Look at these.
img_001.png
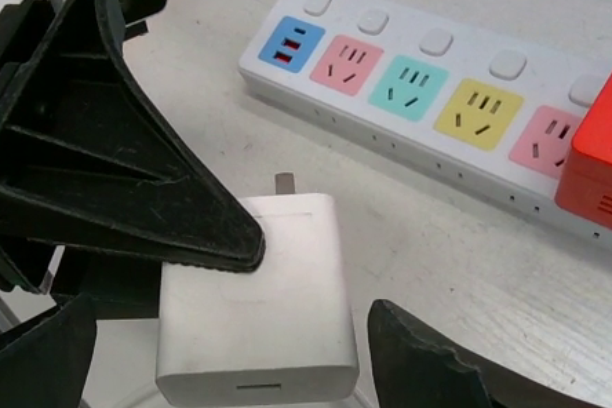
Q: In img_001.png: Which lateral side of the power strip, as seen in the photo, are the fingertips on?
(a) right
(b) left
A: (b)
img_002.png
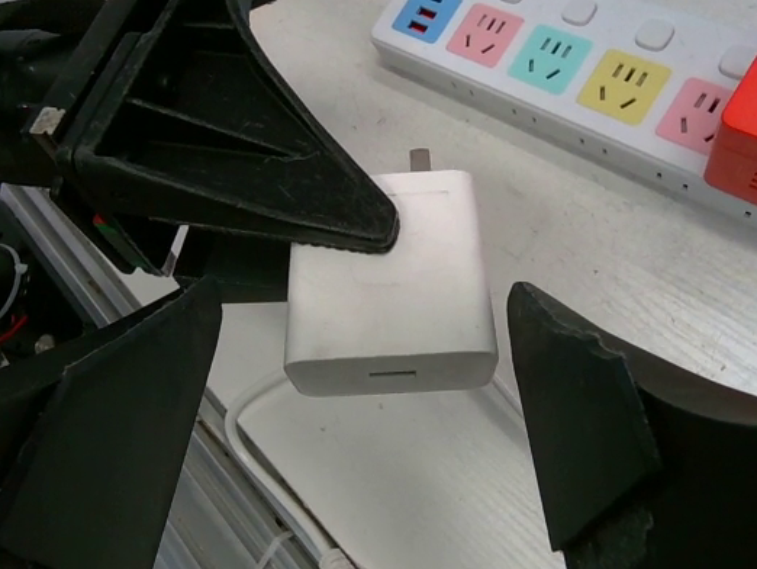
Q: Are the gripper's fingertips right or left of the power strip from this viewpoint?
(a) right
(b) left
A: (b)
